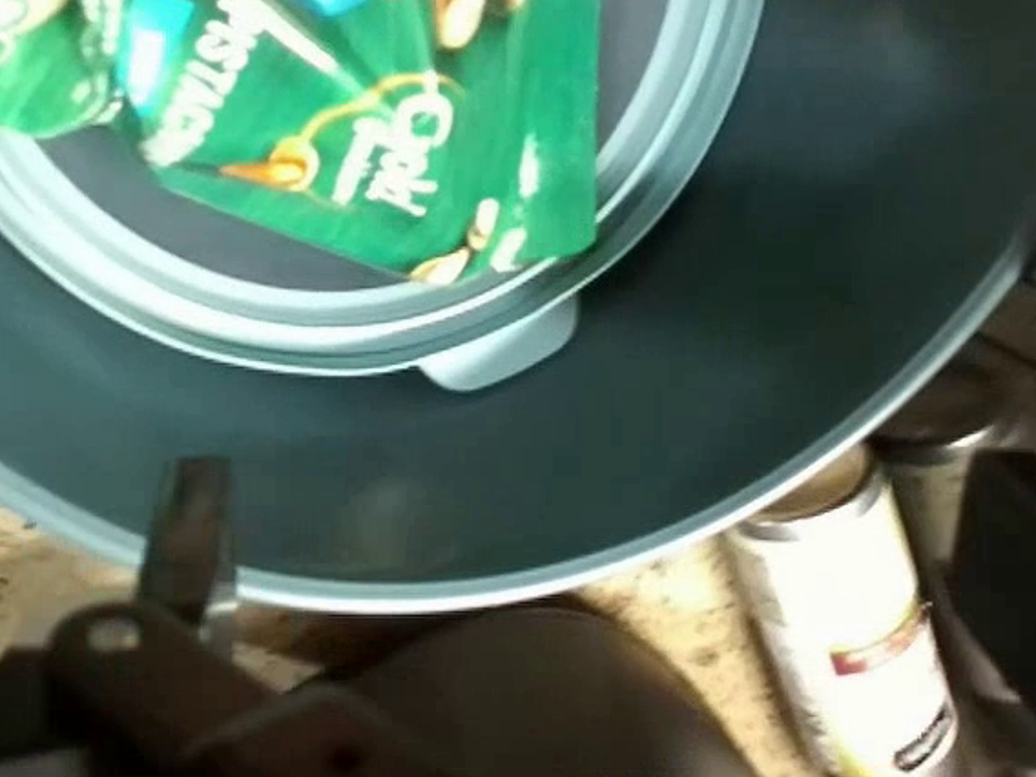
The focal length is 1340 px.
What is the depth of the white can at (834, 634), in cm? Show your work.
Physical span ≈ 5.8 cm
Endpoints: (764, 658), (925, 604)
Apparent span = sqrt((925 - 764)^2 + (658 - 604)^2) = 170 px
Distance = focal length * physical span / apparent span = 1340 * 5.8 / 170 = 45.7 cm
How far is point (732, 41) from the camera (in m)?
0.350
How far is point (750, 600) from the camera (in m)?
0.462
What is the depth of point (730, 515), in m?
0.292
